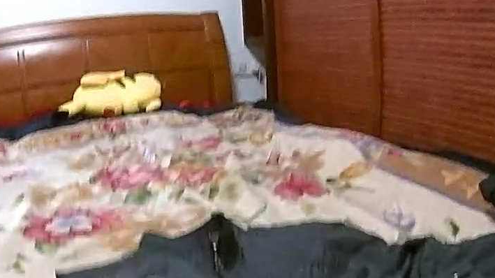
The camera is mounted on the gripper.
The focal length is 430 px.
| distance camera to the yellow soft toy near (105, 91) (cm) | 173.2 |
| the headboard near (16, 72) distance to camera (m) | 1.746 |
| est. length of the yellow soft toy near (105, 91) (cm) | 36.3 |
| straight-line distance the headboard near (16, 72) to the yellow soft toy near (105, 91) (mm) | 429 |
